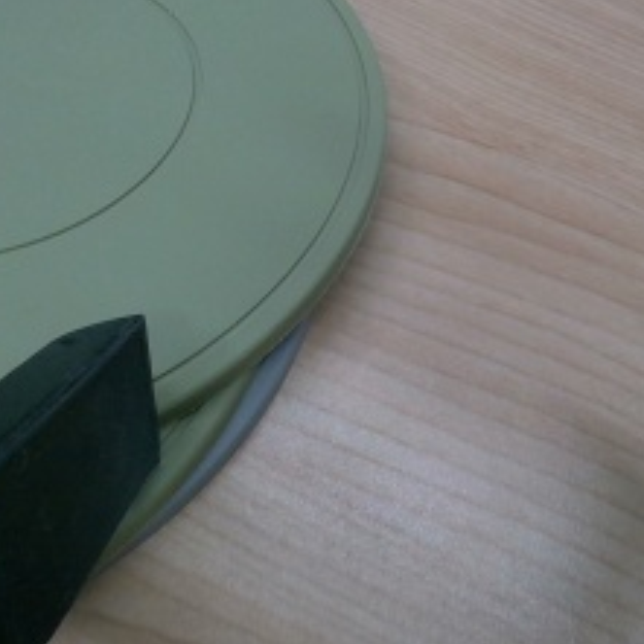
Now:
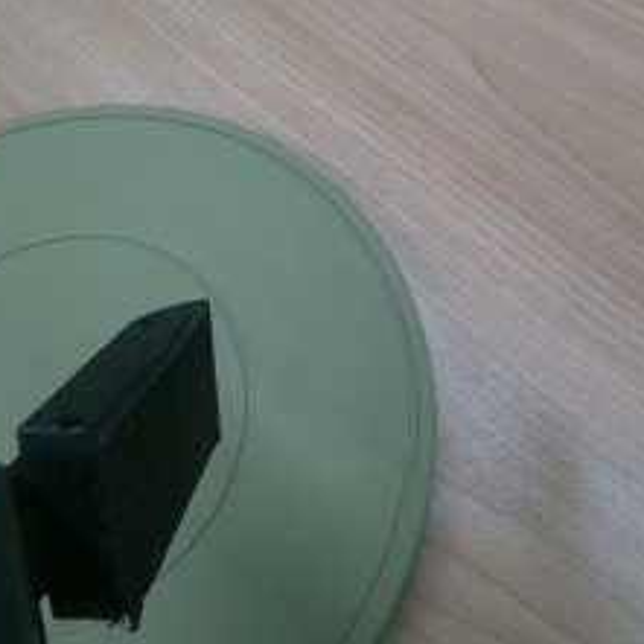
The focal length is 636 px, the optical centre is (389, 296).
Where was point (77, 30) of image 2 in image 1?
out of view
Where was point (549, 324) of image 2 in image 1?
[500, 30]
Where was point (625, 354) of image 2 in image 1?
[567, 46]
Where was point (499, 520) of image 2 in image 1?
[488, 154]
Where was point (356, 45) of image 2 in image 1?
out of view
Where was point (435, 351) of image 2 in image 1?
[405, 48]
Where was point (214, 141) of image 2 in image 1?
out of view
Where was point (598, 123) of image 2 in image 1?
out of view
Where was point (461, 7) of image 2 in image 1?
out of view
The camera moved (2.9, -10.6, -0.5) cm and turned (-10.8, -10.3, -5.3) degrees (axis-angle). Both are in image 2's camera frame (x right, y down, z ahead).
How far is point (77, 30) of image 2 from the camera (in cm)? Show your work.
Match in image 1: out of view, so can't triangulate
Estimated depth ≈ 18.9 cm
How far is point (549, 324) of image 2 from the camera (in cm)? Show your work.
Match in image 1: (500, 30)
Lens distortion: small
Without the rotation = (500, 30) rotated by (10.8, 10.3, 5.3) degrees = (678, -126)
Parallax in y = -126 - 324 = -450 px
Pixels from centre = -126 - 296 = -422 px
Depth = (focal length * move down - pixels from centre * move ahead) / parallax = (636 * (-10.6) - (-422) * (-0.5)) / (-450) = (-6741.6 - 211) / (-450) = -6952.6 / (-450) = 15.5 cm
